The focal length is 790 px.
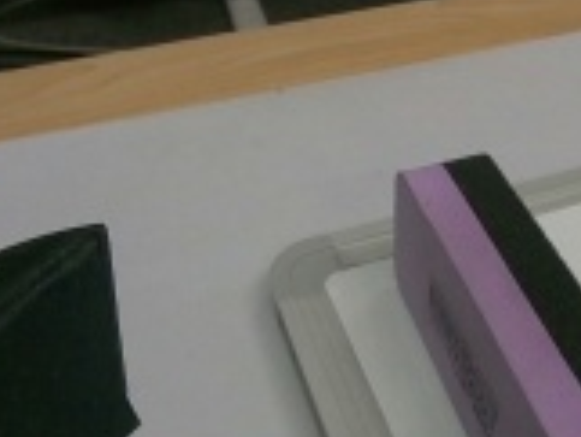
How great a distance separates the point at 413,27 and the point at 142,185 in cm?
19.4

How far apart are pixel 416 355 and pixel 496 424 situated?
52 millimetres

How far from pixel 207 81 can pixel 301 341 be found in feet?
0.662

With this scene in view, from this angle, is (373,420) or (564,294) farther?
(373,420)

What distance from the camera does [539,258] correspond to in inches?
7.52

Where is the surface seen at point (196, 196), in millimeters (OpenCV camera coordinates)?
(-35, -8, 314)

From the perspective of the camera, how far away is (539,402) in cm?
16.0

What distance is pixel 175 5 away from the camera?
5.868ft

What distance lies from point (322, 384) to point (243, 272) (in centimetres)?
6.4

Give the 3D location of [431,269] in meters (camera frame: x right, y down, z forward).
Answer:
(0.039, 0.014, 0.213)

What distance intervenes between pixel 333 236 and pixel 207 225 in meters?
0.053

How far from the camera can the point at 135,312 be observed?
0.896 feet

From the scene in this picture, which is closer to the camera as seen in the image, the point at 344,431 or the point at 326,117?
the point at 344,431

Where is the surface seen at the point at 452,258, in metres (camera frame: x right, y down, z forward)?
(0.041, 0.010, 0.194)

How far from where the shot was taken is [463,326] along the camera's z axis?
0.639 feet

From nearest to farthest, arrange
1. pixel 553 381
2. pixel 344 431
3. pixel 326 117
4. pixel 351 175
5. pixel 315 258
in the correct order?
1. pixel 553 381
2. pixel 344 431
3. pixel 315 258
4. pixel 351 175
5. pixel 326 117

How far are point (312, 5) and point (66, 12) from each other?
52.4 centimetres

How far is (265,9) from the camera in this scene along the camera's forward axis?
1.740 meters

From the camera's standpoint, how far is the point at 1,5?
6.009 feet

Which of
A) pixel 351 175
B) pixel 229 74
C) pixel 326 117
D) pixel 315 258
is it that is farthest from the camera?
pixel 229 74

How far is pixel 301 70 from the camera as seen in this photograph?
1.342ft

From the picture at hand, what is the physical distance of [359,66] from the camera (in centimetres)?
40.6

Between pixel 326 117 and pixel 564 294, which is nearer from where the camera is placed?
pixel 564 294
